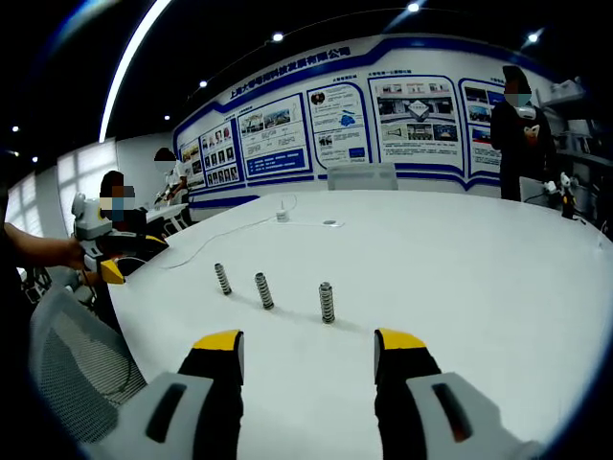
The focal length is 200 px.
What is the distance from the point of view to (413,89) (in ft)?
4.812

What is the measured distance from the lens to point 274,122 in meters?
2.366

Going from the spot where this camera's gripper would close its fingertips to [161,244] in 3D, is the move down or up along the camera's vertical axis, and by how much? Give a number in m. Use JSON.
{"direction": "up", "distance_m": 0.048}

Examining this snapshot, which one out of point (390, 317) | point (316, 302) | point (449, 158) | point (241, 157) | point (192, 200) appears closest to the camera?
point (390, 317)

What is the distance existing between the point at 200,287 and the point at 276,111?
2.636 m

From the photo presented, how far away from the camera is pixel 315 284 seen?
1.086 ft

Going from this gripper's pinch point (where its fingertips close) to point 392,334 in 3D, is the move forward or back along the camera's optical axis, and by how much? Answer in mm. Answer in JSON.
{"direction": "back", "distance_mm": 37}

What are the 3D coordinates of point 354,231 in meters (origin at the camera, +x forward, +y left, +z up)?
(0.526, -0.119, 0.016)

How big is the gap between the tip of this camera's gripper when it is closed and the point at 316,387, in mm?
91

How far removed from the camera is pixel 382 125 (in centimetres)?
180.8

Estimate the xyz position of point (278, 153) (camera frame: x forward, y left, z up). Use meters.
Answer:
(2.545, 0.429, 1.129)

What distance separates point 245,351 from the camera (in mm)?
209

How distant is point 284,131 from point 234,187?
1382mm

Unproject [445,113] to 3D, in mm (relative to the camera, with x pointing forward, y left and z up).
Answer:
(1415, -1382, 1260)

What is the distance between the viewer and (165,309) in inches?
11.34

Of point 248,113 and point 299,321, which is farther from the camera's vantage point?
point 248,113

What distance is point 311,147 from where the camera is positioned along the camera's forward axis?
2296 millimetres

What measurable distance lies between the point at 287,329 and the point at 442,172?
86.00 inches

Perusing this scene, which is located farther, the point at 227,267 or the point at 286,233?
the point at 286,233

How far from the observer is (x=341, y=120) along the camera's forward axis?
199.0cm

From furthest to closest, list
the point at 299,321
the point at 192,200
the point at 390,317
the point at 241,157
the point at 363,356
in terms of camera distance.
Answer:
the point at 192,200, the point at 241,157, the point at 299,321, the point at 390,317, the point at 363,356

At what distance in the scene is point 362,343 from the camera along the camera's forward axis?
203mm

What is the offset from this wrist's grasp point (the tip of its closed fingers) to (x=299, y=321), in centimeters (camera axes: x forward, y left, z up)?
(12.7, 1.8, -5.0)

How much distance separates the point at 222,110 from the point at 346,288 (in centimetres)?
356.6

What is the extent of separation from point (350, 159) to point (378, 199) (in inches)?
58.88

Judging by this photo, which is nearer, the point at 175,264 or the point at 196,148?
the point at 175,264

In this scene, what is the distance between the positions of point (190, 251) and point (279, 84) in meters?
2.580
